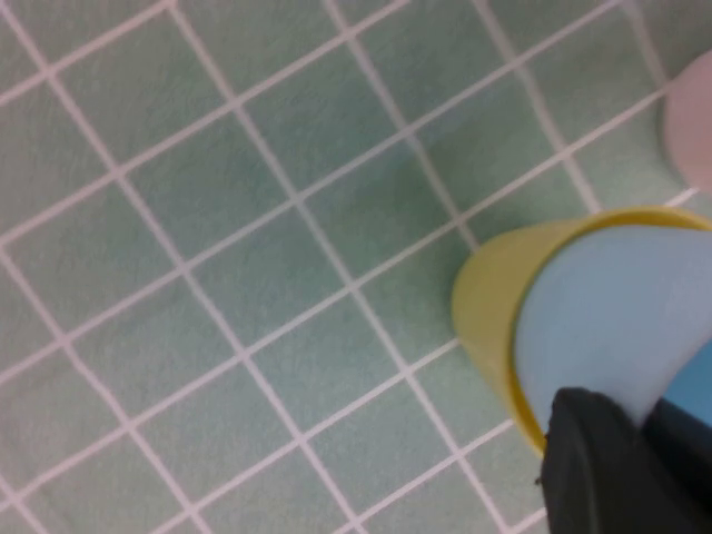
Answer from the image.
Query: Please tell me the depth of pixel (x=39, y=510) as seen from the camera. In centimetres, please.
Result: It's about 27.0 centimetres away.
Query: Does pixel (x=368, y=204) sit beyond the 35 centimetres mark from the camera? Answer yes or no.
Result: no
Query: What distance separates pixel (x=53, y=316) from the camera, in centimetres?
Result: Pixel (x=53, y=316) sits about 26.4 centimetres away.
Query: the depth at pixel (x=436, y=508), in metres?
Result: Pixel (x=436, y=508) sits about 0.275 metres away.
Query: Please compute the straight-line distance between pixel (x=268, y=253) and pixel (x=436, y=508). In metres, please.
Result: 0.124 metres
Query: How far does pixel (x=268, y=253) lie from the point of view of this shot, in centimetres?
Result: About 26.9 centimetres from the camera.
